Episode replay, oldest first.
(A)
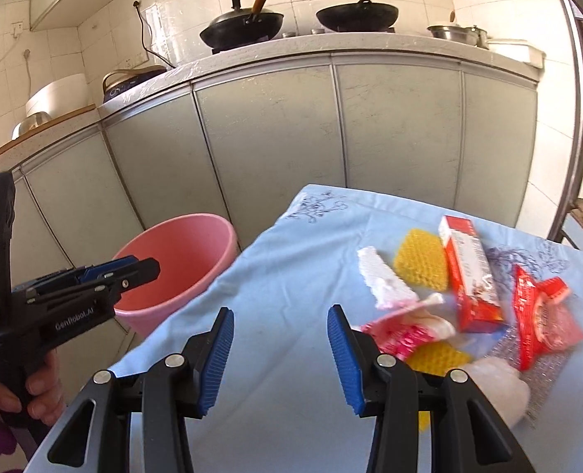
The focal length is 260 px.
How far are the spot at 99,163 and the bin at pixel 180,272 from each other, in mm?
573 millimetres
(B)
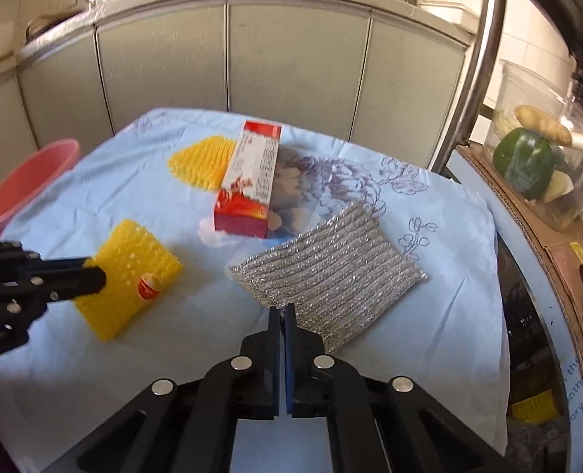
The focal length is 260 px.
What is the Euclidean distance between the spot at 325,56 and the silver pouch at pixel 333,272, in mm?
681 millimetres
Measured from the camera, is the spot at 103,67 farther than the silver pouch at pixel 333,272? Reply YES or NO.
YES
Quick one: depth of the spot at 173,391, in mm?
59 millimetres
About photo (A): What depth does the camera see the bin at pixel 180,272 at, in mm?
449 millimetres
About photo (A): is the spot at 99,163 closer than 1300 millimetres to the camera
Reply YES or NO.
YES
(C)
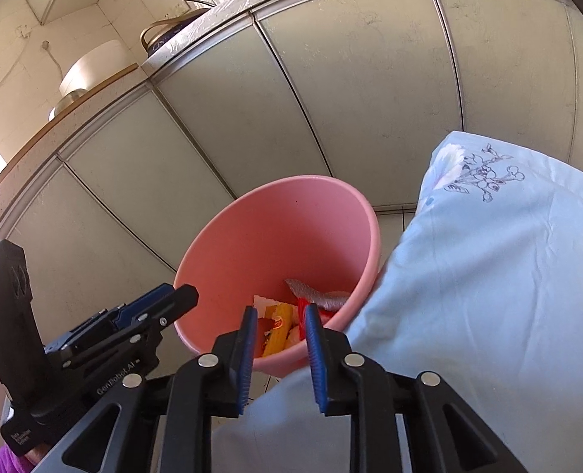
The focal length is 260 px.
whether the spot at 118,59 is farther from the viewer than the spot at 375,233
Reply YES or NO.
YES
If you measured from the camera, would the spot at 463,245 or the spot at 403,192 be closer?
The spot at 463,245
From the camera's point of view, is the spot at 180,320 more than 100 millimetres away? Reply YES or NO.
YES
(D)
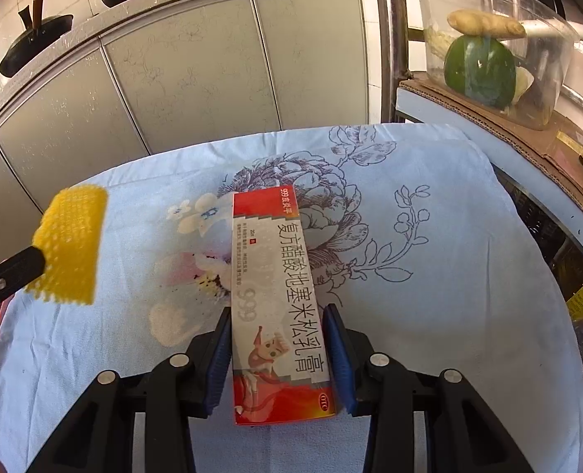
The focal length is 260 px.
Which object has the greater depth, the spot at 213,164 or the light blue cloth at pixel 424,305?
The spot at 213,164
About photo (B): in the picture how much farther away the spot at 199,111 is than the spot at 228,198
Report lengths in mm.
147 millimetres
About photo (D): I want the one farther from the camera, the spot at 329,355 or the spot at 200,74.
The spot at 200,74
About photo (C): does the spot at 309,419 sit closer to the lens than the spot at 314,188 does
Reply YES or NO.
YES
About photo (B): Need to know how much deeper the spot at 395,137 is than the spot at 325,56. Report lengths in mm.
221 millimetres
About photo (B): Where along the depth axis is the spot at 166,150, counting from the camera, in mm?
273 millimetres
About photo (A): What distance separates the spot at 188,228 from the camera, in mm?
422 millimetres
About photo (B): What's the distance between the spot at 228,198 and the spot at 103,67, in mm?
746 millimetres
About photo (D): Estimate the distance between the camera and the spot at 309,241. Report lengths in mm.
161 millimetres
